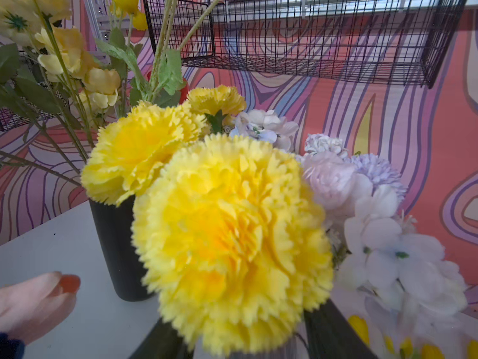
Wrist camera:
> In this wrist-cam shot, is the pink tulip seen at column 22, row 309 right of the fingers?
No.
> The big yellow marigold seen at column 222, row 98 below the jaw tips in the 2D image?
No.
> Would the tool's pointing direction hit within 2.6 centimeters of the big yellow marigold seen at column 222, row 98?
No.
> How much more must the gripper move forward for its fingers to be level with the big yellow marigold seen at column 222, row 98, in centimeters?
Approximately 17.8 centimeters.
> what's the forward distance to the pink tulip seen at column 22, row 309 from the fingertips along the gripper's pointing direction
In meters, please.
Approximately 0.011 meters.
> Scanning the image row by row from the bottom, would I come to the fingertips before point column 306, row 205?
Yes.
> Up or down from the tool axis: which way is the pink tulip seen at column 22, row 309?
Down.
